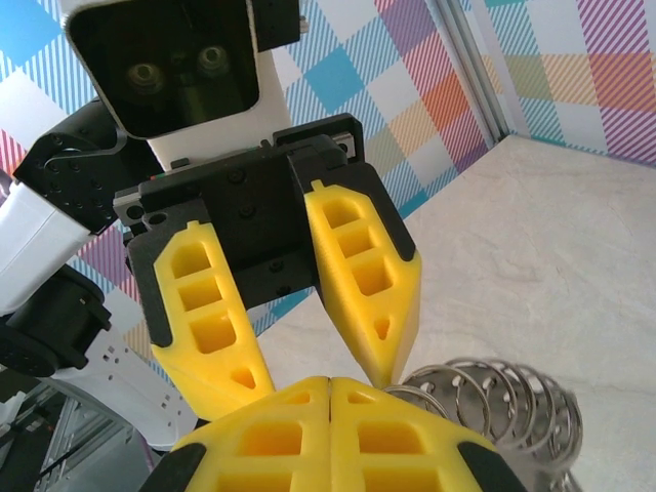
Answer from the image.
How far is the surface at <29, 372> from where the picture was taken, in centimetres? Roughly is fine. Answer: Approximately 38 centimetres.
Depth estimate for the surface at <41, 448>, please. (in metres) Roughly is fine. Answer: Approximately 1.14 metres.
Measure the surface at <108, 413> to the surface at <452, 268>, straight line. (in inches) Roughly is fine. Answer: Approximately 21 inches.
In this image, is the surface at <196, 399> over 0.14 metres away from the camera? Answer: No.
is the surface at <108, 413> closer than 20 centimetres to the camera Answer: No.
